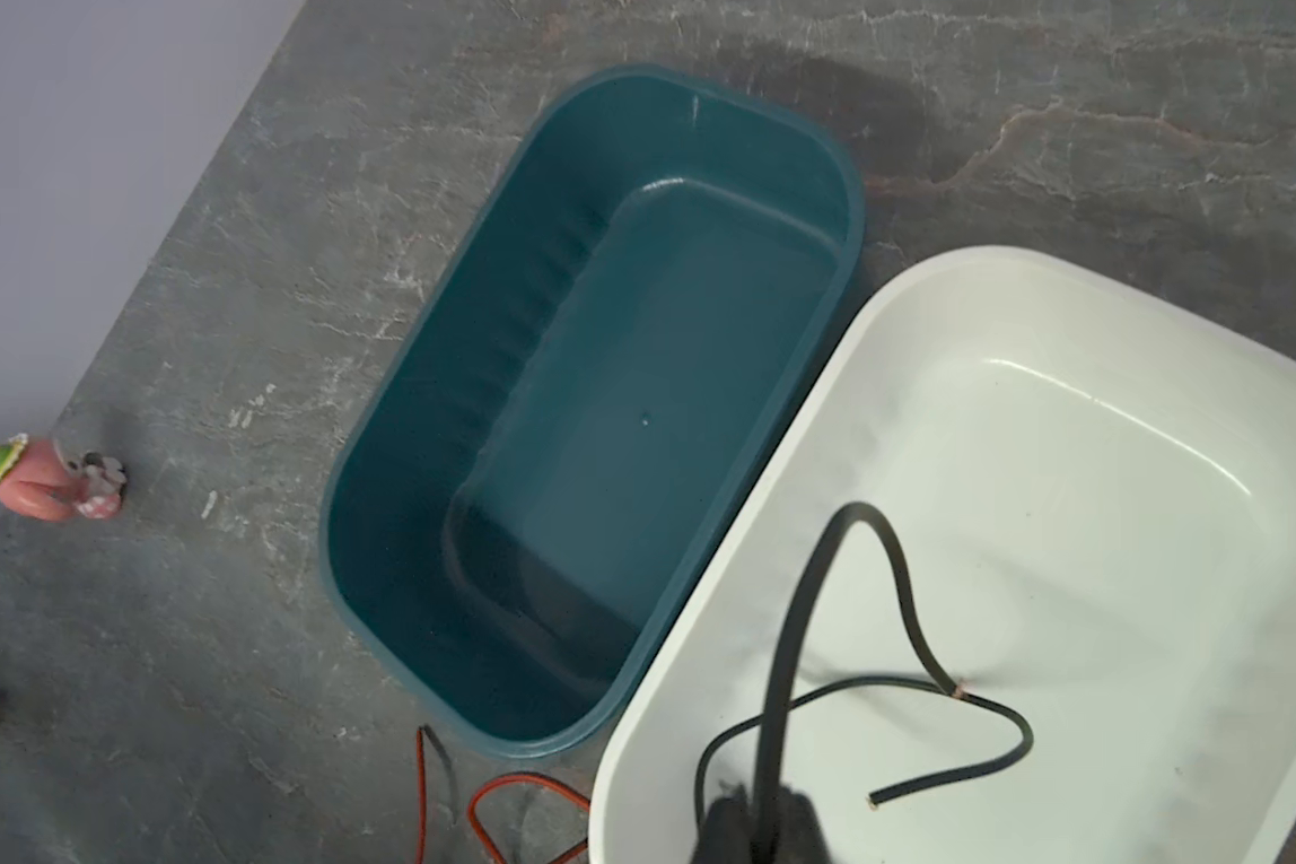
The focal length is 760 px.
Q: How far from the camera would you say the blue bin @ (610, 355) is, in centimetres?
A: about 36.2 centimetres
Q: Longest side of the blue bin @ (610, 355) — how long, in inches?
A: about 9.7 inches
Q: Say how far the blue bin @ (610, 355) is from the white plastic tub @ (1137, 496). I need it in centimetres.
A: about 23.0 centimetres
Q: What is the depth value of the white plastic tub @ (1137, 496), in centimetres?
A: about 27.0 centimetres
